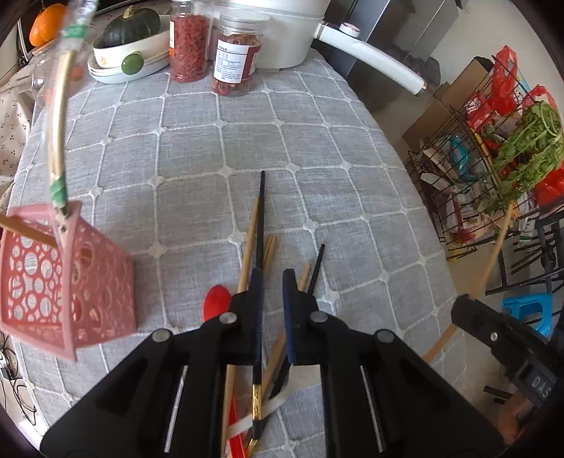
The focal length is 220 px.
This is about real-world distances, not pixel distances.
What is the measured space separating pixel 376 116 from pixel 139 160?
1.023 meters

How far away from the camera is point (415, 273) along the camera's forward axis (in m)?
0.215

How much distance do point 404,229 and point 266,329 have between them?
0.661 feet

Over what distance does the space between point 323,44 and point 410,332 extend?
23.00 inches

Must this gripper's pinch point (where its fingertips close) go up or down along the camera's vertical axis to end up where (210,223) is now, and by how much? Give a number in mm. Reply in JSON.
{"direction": "up", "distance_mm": 33}

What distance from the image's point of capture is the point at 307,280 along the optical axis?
0.614 ft

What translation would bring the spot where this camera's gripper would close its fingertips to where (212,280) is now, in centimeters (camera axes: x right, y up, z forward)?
(-5.0, -1.3, 3.9)

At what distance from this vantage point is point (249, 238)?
0.614ft

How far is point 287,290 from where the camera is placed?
0.328 feet

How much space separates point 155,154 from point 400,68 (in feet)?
1.268

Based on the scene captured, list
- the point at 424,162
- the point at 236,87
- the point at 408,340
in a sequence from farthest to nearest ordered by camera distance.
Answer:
1. the point at 424,162
2. the point at 236,87
3. the point at 408,340

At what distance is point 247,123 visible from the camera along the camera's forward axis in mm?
242

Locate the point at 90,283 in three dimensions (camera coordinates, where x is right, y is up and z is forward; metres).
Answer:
(-0.099, -0.034, 0.083)

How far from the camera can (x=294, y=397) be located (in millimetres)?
142

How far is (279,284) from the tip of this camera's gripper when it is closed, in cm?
5.4

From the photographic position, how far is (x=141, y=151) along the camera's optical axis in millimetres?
195

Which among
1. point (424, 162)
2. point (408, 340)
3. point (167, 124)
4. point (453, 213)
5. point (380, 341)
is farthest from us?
point (424, 162)

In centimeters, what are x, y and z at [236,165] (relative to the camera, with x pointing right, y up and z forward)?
(-3.7, 5.8, 21.6)

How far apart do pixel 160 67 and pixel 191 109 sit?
12.1 cm

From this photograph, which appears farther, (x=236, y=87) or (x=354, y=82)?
(x=354, y=82)

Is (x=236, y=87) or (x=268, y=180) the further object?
(x=236, y=87)

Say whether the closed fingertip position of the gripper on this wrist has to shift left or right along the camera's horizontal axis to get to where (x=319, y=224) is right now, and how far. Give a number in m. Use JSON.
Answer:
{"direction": "right", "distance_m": 0.047}

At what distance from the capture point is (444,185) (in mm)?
381

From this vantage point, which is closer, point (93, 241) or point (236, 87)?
point (93, 241)

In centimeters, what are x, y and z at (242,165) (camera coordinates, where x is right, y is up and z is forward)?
(-3.1, 5.8, 21.8)

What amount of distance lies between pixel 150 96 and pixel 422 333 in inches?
18.18

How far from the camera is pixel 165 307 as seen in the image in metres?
0.151
